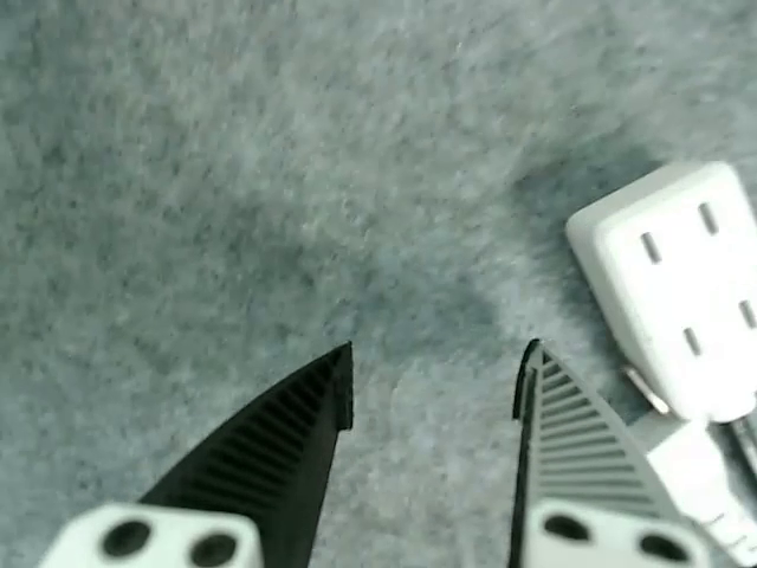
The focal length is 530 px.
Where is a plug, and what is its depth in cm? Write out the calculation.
Location: (664, 247)
Opposite edges: (640, 180), (748, 412)
Span in pixels = sqrt((748 - 640)^2 + (412 - 180)^2) = 256 px
True span: about 5.2 cm
Distance = focal length * true span / span in pixels = 530 * 5.2 / 256 = 10.8 cm
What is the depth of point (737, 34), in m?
0.11
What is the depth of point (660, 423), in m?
0.12
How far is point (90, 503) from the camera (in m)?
0.14
